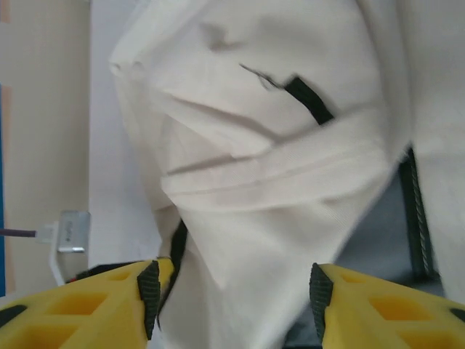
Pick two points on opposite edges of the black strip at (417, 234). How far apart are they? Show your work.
Real size ≈ 8.3 cm
Edges: (403, 162), (426, 279)
Size in the image = √((426 − 403)² + (279 − 162)²) = 119 px
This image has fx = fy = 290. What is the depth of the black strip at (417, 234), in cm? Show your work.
Depth = focal length × real size ÷ size in the image = 290 × 8.3 ÷ 119 = 20.2 cm
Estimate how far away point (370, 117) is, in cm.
15.2
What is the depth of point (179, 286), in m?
0.312
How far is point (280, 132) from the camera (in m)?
0.194
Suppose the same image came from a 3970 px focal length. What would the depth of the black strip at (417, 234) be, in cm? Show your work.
Depth = focal length × real size ÷ size in the image = 3970 × 8.3 ÷ 119 = 276.9 cm
